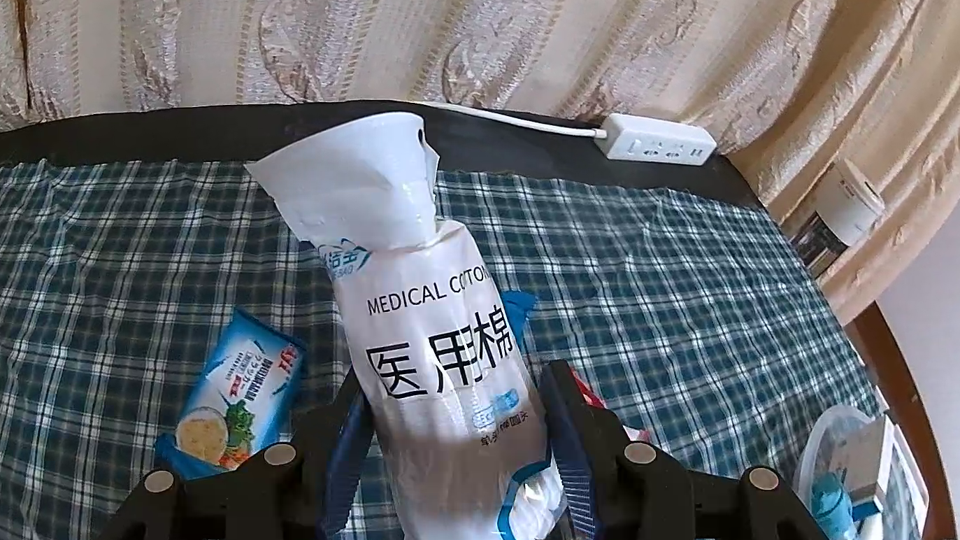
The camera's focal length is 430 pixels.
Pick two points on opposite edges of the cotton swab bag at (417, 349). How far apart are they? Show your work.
True size ≈ 4.0 cm
Edge pixels: (355, 372), (508, 318)
Size in the image = √((508 − 355)² + (372 − 318)²) = 162 px
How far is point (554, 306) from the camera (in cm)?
29.7
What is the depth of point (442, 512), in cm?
9.0
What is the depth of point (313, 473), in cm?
7.3
